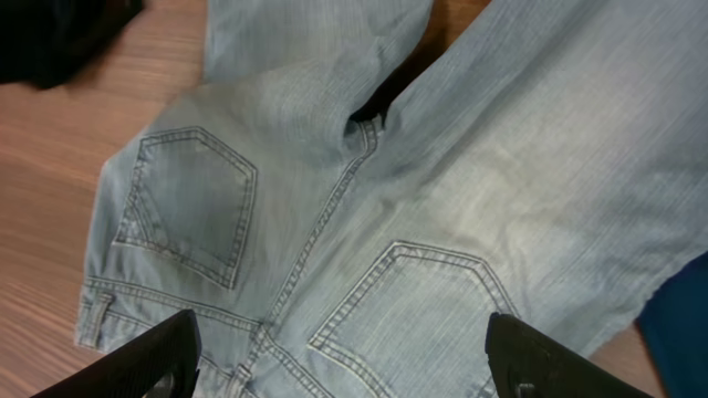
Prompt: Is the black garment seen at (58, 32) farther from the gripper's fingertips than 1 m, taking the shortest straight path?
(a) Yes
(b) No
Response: b

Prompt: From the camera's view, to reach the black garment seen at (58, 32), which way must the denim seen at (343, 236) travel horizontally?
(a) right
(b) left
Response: b

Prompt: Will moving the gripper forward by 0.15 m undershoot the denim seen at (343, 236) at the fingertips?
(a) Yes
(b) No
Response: a

